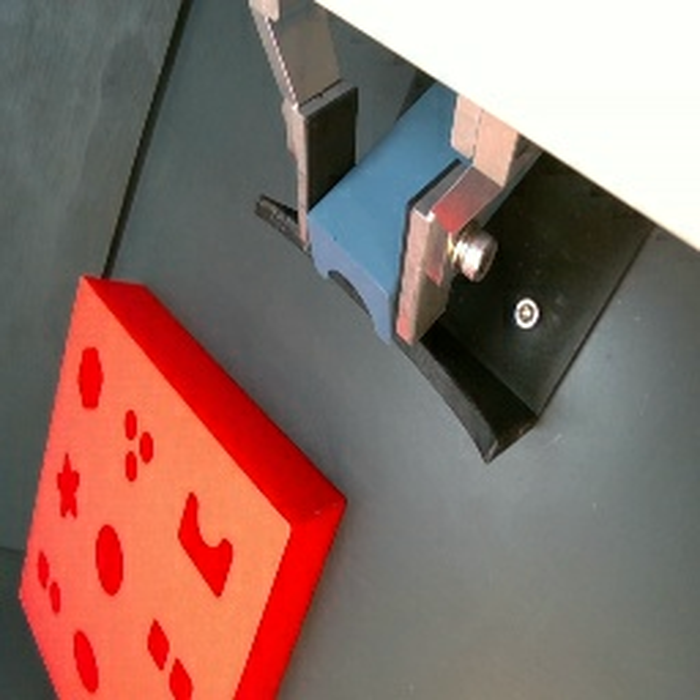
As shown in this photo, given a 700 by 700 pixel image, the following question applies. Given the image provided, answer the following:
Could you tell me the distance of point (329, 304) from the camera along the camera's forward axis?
25.0cm

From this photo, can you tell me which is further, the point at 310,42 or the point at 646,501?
the point at 646,501

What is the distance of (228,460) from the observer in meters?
0.223

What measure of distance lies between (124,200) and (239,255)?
0.460ft

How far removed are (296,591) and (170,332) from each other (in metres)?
0.165

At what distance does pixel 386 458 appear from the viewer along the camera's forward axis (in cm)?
22.9

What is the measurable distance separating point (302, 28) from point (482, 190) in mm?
66

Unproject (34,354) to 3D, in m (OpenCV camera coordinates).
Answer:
(-0.283, 0.001, 0.389)

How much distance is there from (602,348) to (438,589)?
114mm

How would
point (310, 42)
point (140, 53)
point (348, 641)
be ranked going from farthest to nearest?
1. point (140, 53)
2. point (348, 641)
3. point (310, 42)

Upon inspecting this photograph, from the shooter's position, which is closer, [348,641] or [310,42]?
[310,42]

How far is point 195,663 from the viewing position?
0.236 meters

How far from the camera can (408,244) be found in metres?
0.118

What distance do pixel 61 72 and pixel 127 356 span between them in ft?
0.594

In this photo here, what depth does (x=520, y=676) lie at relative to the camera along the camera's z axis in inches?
7.49

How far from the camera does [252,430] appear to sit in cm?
25.3

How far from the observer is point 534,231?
0.599 feet

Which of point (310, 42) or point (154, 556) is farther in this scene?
point (154, 556)

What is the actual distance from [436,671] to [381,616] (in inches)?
1.32

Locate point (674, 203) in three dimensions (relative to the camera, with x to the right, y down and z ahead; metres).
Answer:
(0.047, -0.016, 0.060)

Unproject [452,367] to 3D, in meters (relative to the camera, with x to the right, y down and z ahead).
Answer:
(0.041, 0.004, 0.157)

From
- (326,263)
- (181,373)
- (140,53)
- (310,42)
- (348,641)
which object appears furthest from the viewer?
(140,53)

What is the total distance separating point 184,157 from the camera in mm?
325
